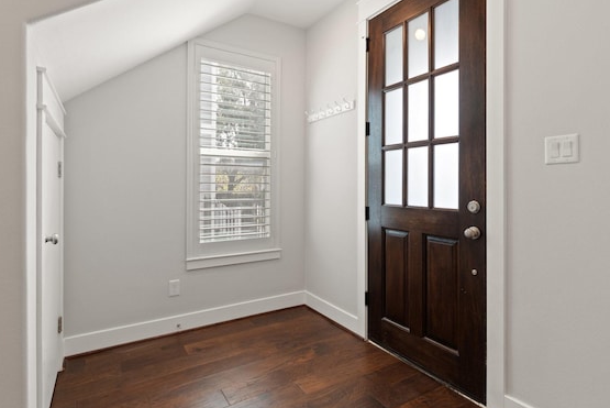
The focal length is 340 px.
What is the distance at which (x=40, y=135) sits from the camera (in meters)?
1.28

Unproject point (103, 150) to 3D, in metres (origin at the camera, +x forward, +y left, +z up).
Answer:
(2.32, 1.38, 0.37)

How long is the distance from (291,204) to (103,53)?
1.86 m

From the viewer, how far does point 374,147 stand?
244 centimetres

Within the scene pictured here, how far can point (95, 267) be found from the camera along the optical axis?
91.2 inches

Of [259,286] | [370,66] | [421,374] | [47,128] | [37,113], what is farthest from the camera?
[259,286]

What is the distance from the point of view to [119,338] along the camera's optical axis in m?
2.40

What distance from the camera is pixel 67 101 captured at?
2.18 m

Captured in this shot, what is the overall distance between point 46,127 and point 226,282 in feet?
5.76

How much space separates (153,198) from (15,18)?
1.68 meters

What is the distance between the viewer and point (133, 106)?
94.6 inches

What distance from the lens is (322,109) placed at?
2.96 m

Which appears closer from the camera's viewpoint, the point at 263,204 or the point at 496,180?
the point at 496,180

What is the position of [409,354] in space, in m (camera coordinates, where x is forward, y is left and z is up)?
(2.18, -0.66, -0.95)

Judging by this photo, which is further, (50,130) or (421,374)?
(421,374)

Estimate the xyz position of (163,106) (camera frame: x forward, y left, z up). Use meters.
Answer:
(2.52, 1.07, 0.74)

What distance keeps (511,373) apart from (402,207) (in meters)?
1.03

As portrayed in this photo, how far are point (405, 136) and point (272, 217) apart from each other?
140cm

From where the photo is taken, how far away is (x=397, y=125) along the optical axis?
2271 millimetres

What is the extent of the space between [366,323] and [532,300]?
3.97ft

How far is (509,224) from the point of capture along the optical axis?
1635 millimetres

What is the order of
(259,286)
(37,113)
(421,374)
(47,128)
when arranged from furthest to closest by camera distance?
(259,286) → (421,374) → (47,128) → (37,113)

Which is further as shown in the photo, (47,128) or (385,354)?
(385,354)
